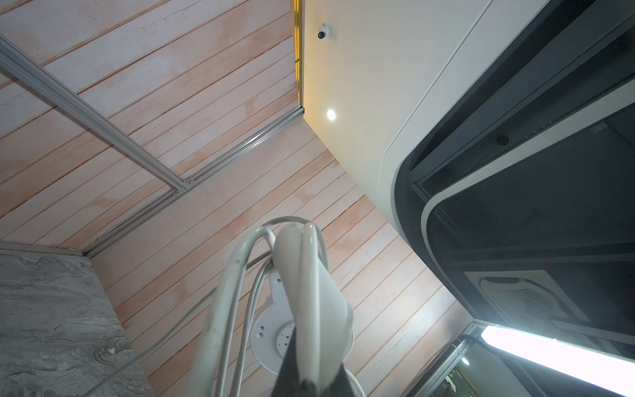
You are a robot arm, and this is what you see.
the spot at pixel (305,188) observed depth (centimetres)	91.4
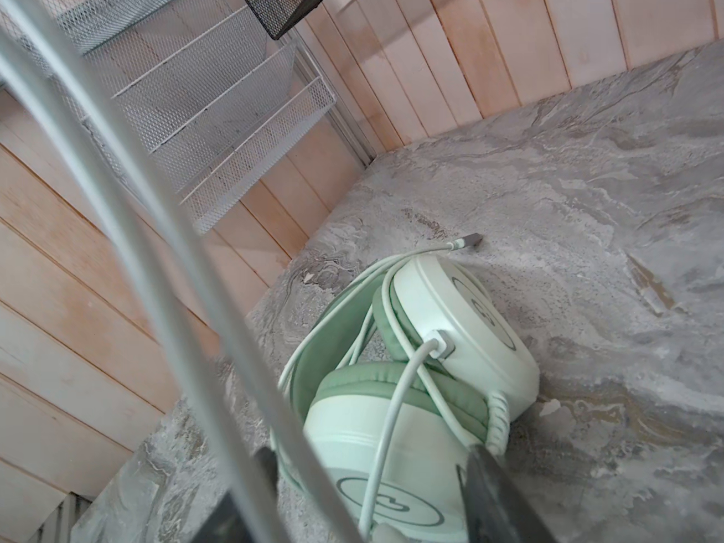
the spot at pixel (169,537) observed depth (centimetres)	35.0
